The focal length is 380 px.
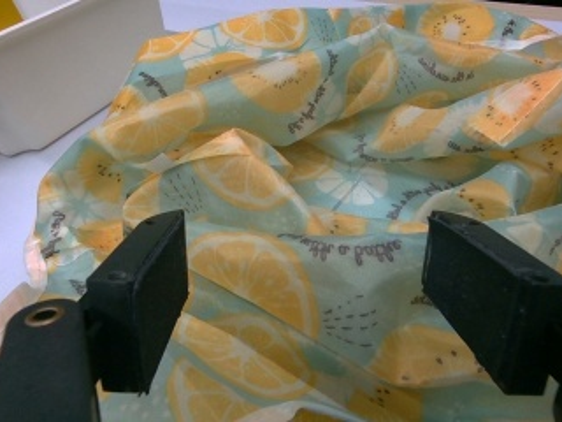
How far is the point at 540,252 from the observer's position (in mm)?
133

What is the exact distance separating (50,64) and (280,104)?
177 millimetres

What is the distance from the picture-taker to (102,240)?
0.165 meters

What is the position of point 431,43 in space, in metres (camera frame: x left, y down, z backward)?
(-0.081, -0.091, -0.207)

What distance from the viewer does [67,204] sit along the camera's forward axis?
15.9 centimetres

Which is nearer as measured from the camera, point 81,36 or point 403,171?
point 403,171

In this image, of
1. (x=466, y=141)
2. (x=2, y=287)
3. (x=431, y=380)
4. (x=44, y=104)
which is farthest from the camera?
(x=44, y=104)

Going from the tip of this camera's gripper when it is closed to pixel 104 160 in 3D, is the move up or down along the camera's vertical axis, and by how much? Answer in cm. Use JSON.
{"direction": "up", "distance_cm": 2.8}

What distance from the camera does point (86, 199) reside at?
0.550 ft

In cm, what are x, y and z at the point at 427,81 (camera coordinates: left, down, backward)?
(-8.0, -7.1, -21.1)

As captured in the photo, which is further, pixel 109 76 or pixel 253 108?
pixel 109 76

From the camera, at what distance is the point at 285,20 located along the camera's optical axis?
0.696 ft

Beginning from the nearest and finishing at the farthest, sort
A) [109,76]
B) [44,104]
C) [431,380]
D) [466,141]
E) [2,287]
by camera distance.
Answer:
[431,380], [466,141], [2,287], [44,104], [109,76]

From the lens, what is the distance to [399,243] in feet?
0.357

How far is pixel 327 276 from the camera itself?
0.109m

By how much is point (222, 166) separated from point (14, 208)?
17.2cm

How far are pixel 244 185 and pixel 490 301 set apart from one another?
0.302 feet

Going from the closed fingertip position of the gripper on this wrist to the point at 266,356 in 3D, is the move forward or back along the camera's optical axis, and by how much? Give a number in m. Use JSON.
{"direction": "forward", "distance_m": 0.028}

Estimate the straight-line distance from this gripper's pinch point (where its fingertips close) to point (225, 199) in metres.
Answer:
0.046

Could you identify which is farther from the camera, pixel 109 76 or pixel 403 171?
pixel 109 76

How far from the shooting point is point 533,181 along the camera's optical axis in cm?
16.4

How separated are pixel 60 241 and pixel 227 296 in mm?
71

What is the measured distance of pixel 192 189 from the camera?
150 mm

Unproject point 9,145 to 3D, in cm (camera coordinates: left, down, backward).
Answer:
(19.1, -4.6, -26.2)

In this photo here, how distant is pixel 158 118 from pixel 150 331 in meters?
0.110

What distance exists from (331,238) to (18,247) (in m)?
0.194

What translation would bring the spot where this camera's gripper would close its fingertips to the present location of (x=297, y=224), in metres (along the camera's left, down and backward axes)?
(0.000, -0.002, -0.024)
